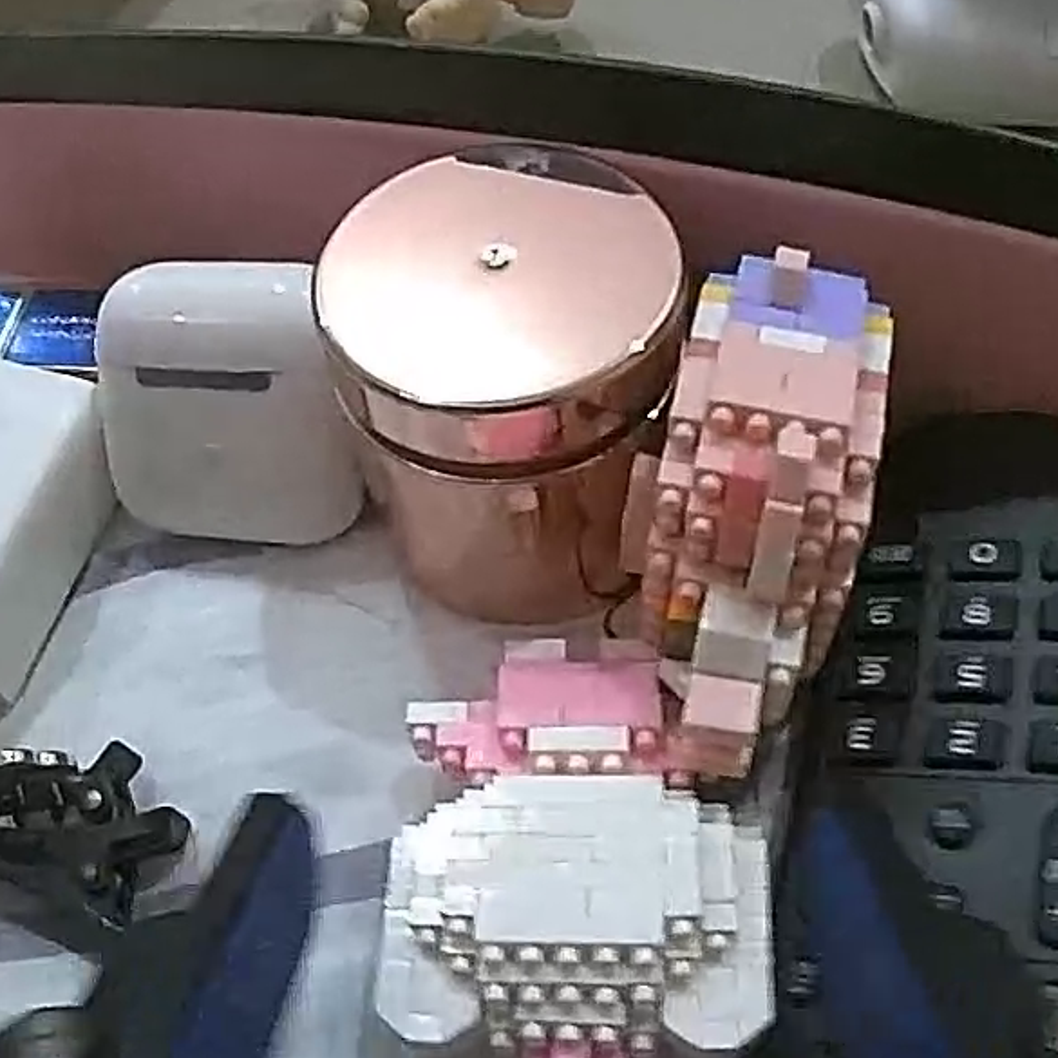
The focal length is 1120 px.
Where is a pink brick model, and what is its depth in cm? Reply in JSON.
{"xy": [751, 516], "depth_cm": 11.8}
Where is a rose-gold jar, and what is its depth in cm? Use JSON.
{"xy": [500, 302], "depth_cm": 12.8}
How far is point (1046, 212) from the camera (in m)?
0.127
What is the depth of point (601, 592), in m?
0.157
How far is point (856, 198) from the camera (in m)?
0.135
